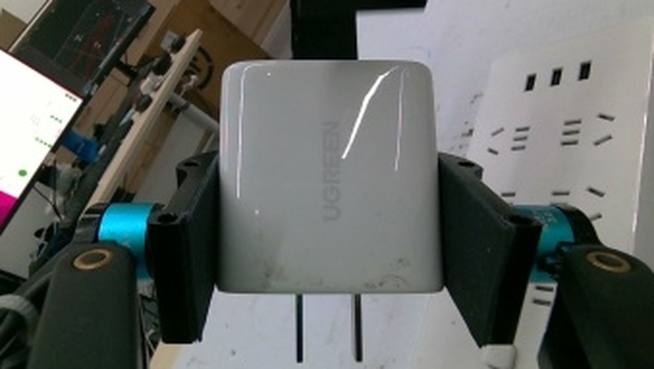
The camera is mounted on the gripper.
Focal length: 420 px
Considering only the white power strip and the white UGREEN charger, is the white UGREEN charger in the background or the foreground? the foreground
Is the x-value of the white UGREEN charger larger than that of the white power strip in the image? no
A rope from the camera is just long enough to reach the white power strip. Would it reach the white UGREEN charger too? yes
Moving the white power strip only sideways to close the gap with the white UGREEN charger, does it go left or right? left
